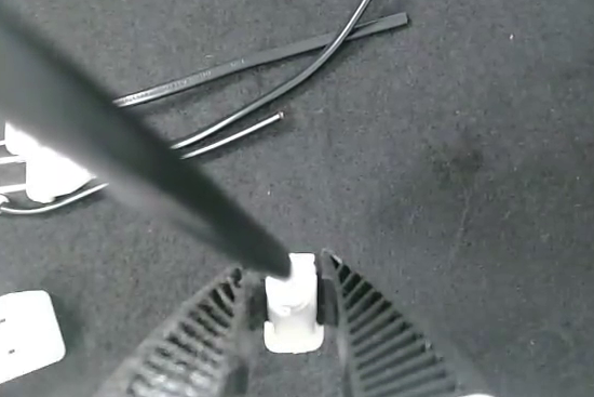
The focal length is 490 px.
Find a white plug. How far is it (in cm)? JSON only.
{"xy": [292, 308], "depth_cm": 11.8}
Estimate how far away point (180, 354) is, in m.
0.09
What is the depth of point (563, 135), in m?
0.17
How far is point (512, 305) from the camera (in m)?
0.17
